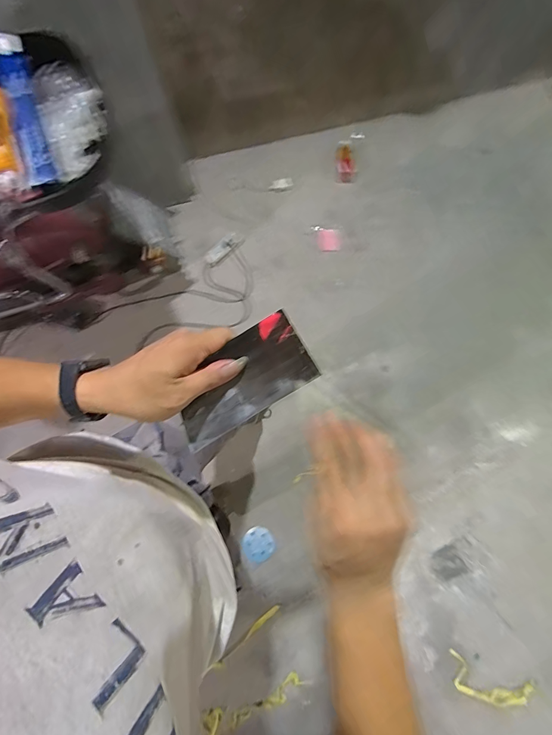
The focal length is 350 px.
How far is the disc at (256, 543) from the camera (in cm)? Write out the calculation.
Edges: (249, 529), (267, 559)
Actual size: about 13.2 cm
Apparent size = sqrt((267 - 249)^2 + (559 - 529)^2) = 35 px
Distance = focal length * actual size / apparent size = 350 * 13.2 / 35 = 132.0 cm
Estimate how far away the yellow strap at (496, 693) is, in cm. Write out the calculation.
Edges: (449, 653), (535, 688)
Actual size: about 33.6 cm
Apparent size = sqrt((535 - 449)^2 + (688 - 653)^2) = 93 px
Distance = focal length * actual size / apparent size = 350 * 33.6 / 93 = 126.5 cm
